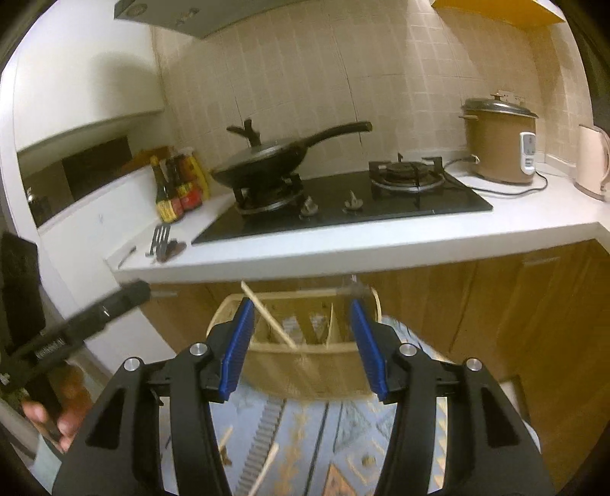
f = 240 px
What's the depth to point [231, 231] in millimeters? Format: JSON

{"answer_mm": 572}

Estimate depth: point [454, 388]. Give it in millimeters. Format: JSON

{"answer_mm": 62}

Which is nearer in depth, point [503, 220] or point [358, 388]? Format: JSON

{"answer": "point [358, 388]"}

What depth would a depth sensor at the camera report for point [434, 107] in millimeters? Format: JSON

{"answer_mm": 682}

Which one is less deep in the scene, point [430, 130] or point [289, 211]? Format: JSON

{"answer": "point [289, 211]"}

